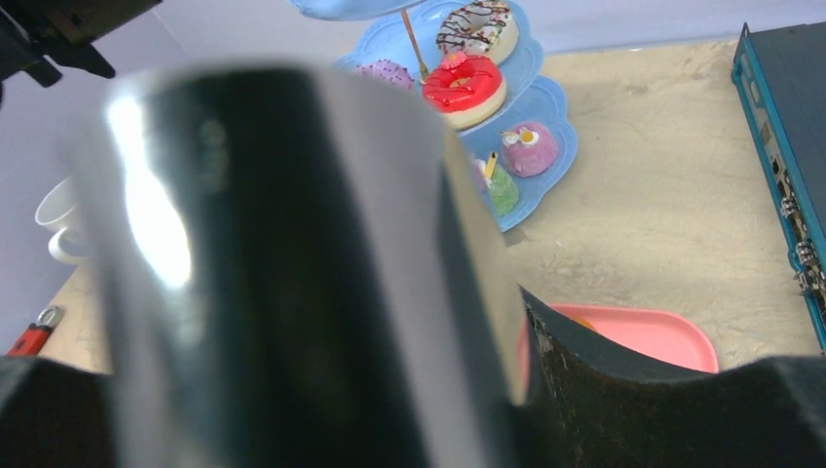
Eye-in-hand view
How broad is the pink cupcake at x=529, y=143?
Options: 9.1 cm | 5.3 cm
5.3 cm
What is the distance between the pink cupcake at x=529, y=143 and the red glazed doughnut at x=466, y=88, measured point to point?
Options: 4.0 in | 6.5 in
4.0 in
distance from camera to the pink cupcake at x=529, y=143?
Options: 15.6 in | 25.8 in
15.6 in
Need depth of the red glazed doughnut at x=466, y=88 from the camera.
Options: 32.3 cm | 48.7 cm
32.3 cm
